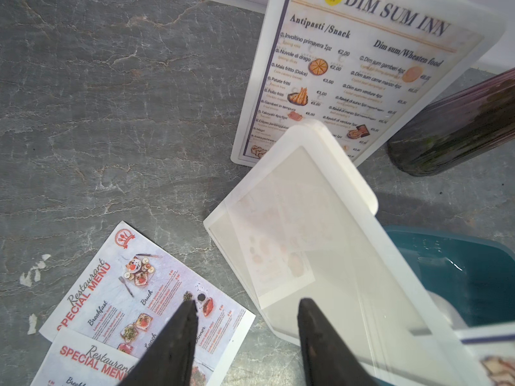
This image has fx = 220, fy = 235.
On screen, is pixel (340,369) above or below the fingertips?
Below

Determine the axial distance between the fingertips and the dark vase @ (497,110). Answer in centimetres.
19.6 centimetres

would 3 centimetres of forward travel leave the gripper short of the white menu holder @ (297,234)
Yes

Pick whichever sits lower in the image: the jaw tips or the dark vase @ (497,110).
The jaw tips

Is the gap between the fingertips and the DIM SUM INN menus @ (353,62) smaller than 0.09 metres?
No

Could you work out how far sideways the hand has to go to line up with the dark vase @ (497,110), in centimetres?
28.9 centimetres right

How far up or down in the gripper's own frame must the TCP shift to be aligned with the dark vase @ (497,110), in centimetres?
5.3 centimetres up

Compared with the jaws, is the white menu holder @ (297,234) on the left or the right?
Right

